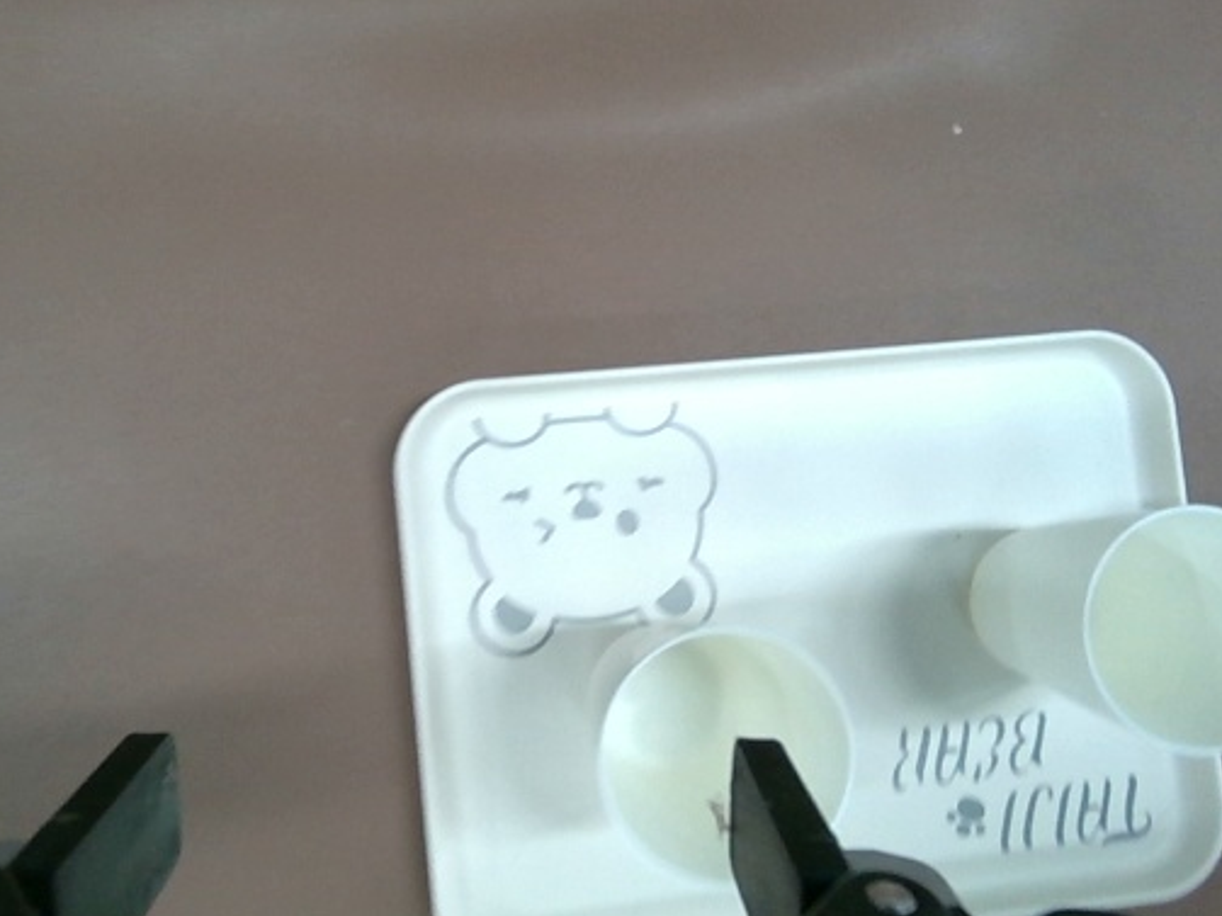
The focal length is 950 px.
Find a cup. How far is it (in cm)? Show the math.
Pixel: (681, 696)
Endpoints: (719, 630), (729, 877)
Apparent size = sqrt((729 - 719)^2 + (877 - 630)^2) = 247 px
Actual size: about 8.5 cm
Depth = focal length * actual size / apparent size = 950 * 8.5 / 247 = 32.7 cm
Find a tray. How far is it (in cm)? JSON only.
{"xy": [815, 501], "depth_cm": 36.7}
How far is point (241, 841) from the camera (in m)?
0.34
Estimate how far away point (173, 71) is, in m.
0.36
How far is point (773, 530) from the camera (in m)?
0.36
